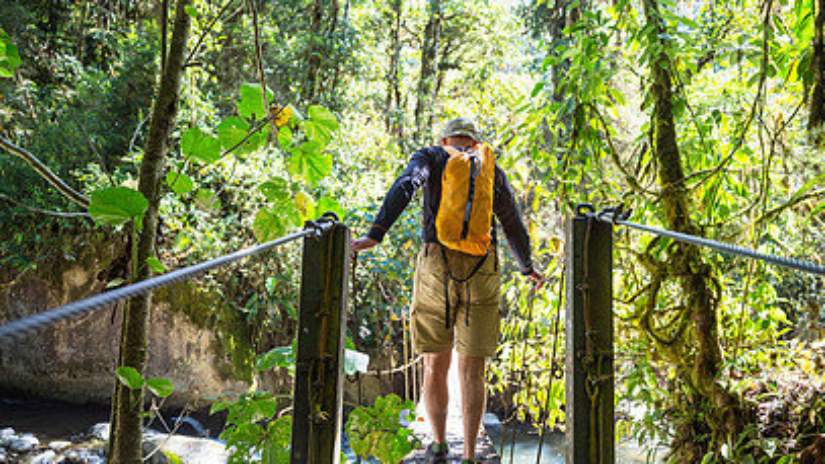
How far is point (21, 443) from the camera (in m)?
5.17
